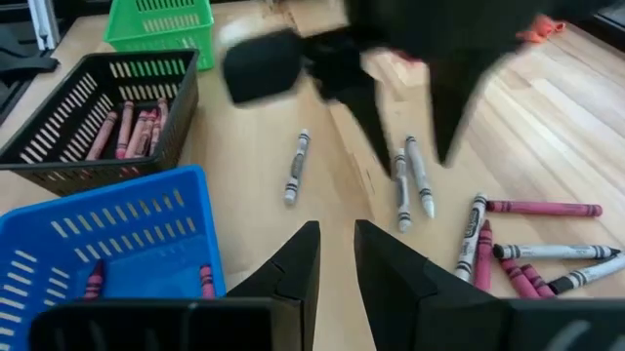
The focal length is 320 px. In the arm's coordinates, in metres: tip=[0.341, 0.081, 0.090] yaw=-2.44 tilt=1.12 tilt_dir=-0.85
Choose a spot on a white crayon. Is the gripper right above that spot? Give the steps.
White crayon: pixel (415, 157)
Spot straight below the gripper: (334, 330)
Gap right in the image: about 0.074 m
Gap up in the image: about 0.136 m
Image right, in the arm's axes = (cos(yaw), sin(yaw)) = (cos(-2.44), sin(-2.44)) = (-0.764, -0.645)
Image up, in the arm's axes = (-sin(yaw), cos(yaw)) = (0.645, -0.764)
Move = gap right * image right + gap up * image up = 0.074 * (-0.764, -0.645) + 0.136 * (0.645, -0.764) = (0.031, -0.152) m
Target = tip + move = (0.341, 0.081) + (0.031, -0.152) = (0.372, -0.071) m
Distance to move = sqrt(0.031^2 + (-0.152)^2) = 0.155 m
Lined up (within 0.02 m)? 0.155 >= 0.02, so no
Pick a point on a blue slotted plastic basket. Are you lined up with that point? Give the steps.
Blue slotted plastic basket: pixel (135, 223)
Spot straight below the gripper: (334, 330)
Gap right in the image: about -0.126 m
Gap up in the image: about 0.055 m
Image right, in the arm's axes = (cos(yaw), sin(yaw)) = (cos(-2.44), sin(-2.44)) = (-0.764, -0.645)
Image up, in the arm's axes = (-sin(yaw), cos(yaw)) = (0.645, -0.764)
Move = gap right * image right + gap up * image up = -0.126 * (-0.764, -0.645) + 0.055 * (0.645, -0.764) = (0.132, 0.039) m
Target = tip + move = (0.341, 0.081) + (0.132, 0.039) = (0.473, 0.120) m
Distance to move = sqrt(0.132^2 + 0.039^2) = 0.138 m
Lined up (within 0.02 m)? 0.138 >= 0.02, so no
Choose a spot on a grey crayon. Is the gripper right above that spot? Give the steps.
Grey crayon: pixel (291, 190)
Spot straight below the gripper: (334, 330)
Gap right in the image: about -0.029 m
Gap up in the image: about 0.104 m
Image right, in the arm's axes = (cos(yaw), sin(yaw)) = (cos(-2.44), sin(-2.44)) = (-0.764, -0.645)
Image up, in the arm's axes = (-sin(yaw), cos(yaw)) = (0.645, -0.764)
Move = gap right * image right + gap up * image up = -0.029 * (-0.764, -0.645) + 0.104 * (0.645, -0.764) = (0.089, -0.061) m
Target = tip + move = (0.341, 0.081) + (0.089, -0.061) = (0.430, 0.020) m
Distance to move = sqrt(0.089^2 + (-0.061)^2) = 0.108 m
Lined up (within 0.02 m)? 0.108 >= 0.02, so no
